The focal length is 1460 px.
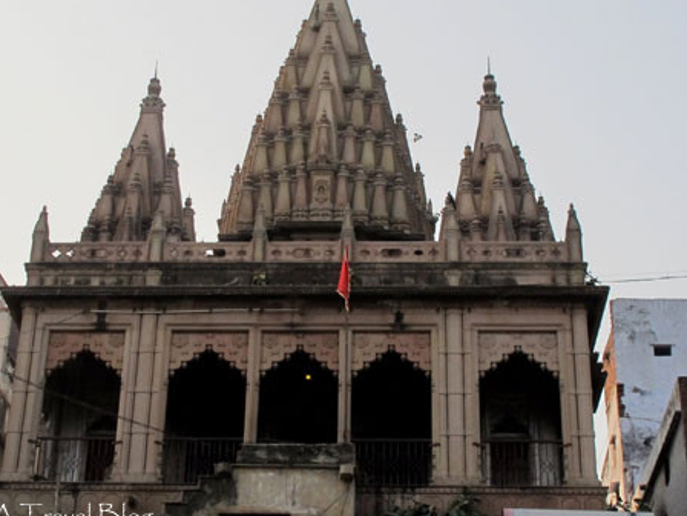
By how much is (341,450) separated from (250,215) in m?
11.1

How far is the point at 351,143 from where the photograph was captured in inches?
1483

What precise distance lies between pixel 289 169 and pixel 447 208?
19.2ft

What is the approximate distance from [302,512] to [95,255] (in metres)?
8.73

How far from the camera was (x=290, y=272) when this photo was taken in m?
31.6

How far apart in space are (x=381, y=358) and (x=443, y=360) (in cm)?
133

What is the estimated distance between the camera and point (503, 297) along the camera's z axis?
100 ft

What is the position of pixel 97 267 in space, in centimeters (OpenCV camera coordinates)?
(-534, 22, 3173)

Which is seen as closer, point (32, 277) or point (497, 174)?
point (32, 277)

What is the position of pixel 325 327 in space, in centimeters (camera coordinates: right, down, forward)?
(-37, 147, 3078)

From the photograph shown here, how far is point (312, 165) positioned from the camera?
3681 cm

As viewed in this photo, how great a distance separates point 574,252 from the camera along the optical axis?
103ft

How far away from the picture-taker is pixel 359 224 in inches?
1417

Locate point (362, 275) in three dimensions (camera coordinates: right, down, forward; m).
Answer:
(0.41, 0.38, 31.33)

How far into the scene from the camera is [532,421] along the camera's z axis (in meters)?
31.8

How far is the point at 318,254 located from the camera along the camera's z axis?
32.0 metres

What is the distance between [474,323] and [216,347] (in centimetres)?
542

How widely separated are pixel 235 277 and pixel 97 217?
6.49 metres

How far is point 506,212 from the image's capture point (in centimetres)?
3624

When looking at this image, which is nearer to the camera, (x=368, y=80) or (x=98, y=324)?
(x=98, y=324)

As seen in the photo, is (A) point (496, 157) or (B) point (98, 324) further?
(A) point (496, 157)
